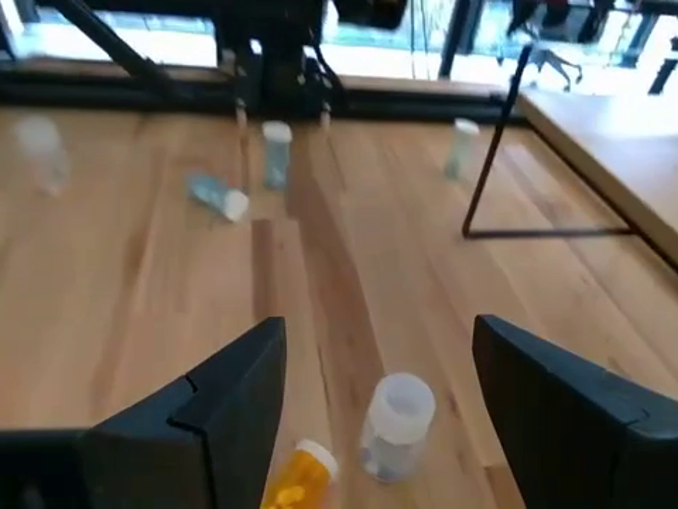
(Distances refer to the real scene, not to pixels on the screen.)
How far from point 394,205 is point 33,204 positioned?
0.339 m

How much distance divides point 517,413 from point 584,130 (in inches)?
11.21

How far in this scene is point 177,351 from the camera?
310mm

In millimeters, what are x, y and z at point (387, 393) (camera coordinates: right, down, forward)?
(25, 72, 236)

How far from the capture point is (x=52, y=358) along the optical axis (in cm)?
29.4

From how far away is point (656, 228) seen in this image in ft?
0.769

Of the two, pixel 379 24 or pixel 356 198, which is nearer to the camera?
pixel 379 24

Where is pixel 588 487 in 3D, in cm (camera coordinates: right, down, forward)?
(3.6, 3.4, 6.5)

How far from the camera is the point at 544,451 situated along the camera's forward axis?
0.076 m

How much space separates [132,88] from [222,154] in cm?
17.2

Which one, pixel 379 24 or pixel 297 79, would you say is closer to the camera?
pixel 379 24

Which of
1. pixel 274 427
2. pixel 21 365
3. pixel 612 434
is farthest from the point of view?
pixel 21 365

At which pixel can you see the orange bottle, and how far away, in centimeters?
[294,475], 24.1 centimeters

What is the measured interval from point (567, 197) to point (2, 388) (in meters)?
0.557

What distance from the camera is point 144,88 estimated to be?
576mm

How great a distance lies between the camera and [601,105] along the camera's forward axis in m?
0.353

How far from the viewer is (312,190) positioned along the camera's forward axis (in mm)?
481

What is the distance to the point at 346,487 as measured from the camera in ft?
0.832

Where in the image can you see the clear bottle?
(394, 422)
